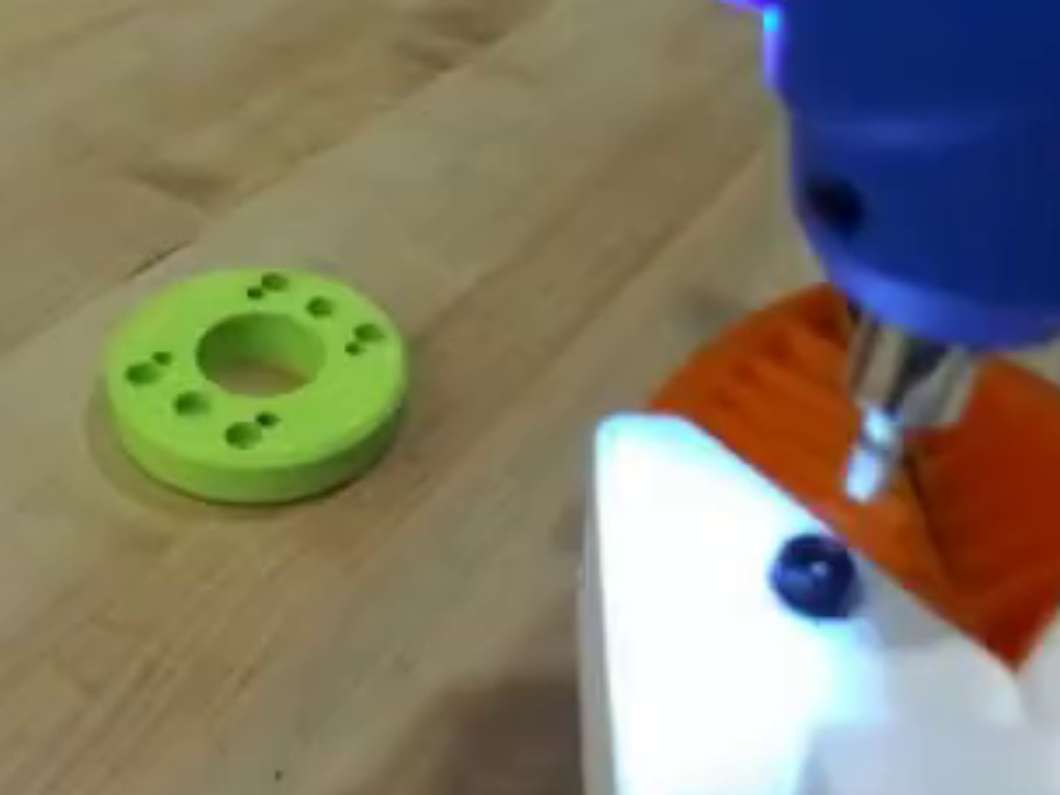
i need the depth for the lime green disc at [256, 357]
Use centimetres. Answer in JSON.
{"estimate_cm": 39.9}
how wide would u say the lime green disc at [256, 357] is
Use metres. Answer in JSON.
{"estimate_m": 0.086}
